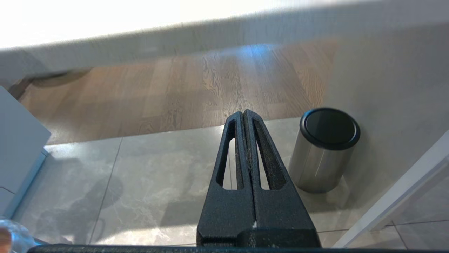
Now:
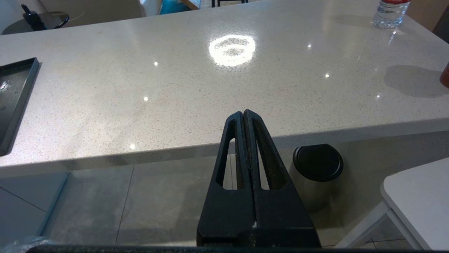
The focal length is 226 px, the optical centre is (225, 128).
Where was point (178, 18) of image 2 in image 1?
out of view
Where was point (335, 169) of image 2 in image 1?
[350, 136]
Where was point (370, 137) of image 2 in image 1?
[434, 21]
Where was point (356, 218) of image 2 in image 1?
[375, 195]
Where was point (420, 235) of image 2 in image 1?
out of view
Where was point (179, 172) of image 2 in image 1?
[170, 151]
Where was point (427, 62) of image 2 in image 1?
out of view
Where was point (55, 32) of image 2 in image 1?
out of view
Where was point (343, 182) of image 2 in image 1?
[358, 156]
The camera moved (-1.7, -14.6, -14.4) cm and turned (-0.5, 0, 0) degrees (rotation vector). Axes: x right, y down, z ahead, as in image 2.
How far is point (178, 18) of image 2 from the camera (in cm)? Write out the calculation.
Match in image 1: out of view, so can't triangulate
Estimated depth ≈ 76.0 cm
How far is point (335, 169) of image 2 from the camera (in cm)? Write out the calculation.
Match in image 1: (350, 136)
Lens distortion: small
Without the rotation = (350, 136) rotated by (0.5, 0, 0) degrees = (350, 134)
Parallax in y = 134 − 169 = -35 px
Pixels from centre = 134 − 128 = 6 px
Depth = (focal length × move down − pixels from centre × move ahead) / parallax = (226 × (-14.6) − 6 × (-14.4)) / (-35) = (-3299.6 − (-86.4)) / (-35) = -3213.2 / (-35) = 91.8 cm
